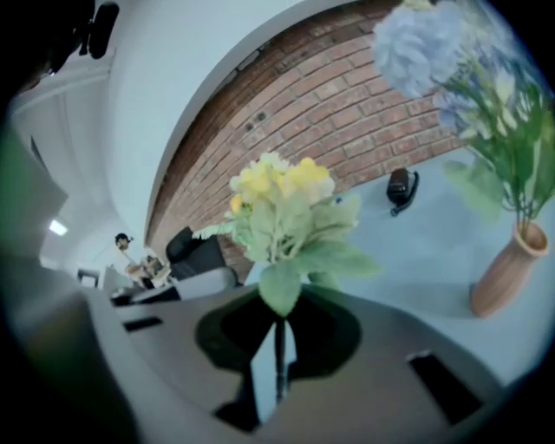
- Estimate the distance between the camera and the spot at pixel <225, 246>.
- 1.095 metres.
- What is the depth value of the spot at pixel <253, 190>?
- 0.119 metres.
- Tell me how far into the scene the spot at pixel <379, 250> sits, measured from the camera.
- 0.236 metres.
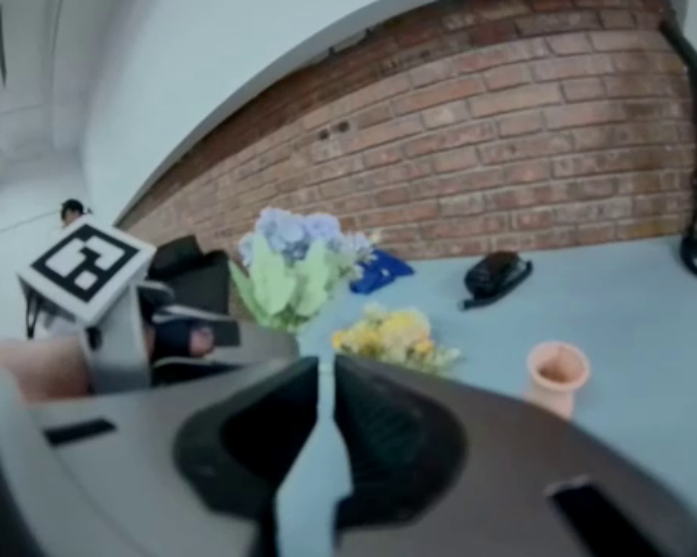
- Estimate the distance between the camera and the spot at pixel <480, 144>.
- 0.475 metres.
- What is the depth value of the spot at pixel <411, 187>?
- 0.598 metres.
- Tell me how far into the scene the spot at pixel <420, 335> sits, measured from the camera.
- 0.313 metres.
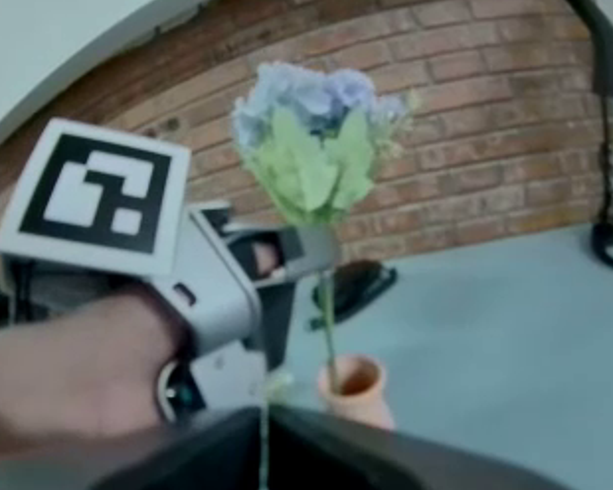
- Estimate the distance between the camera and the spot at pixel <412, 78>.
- 0.567 metres.
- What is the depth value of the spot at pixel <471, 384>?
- 0.297 metres.
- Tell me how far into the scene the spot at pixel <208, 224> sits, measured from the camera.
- 0.126 metres.
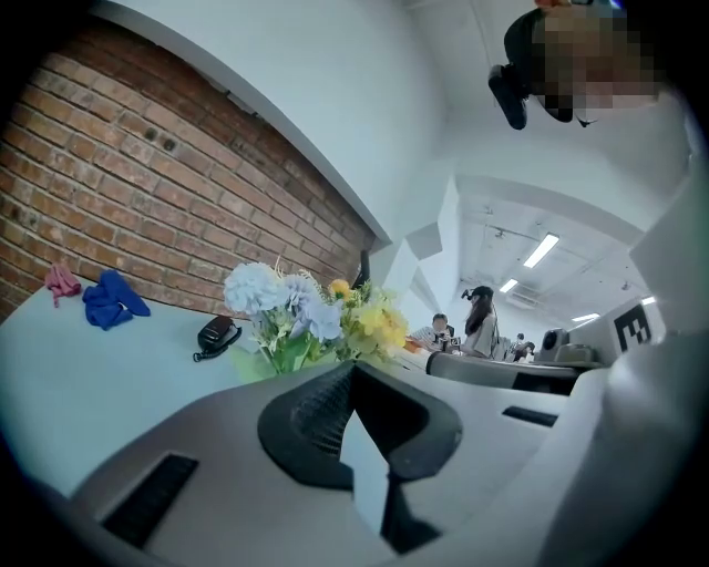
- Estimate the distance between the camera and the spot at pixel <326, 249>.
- 0.812 metres.
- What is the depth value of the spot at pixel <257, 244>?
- 0.556 metres.
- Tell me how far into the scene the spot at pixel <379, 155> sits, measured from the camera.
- 0.682 metres.
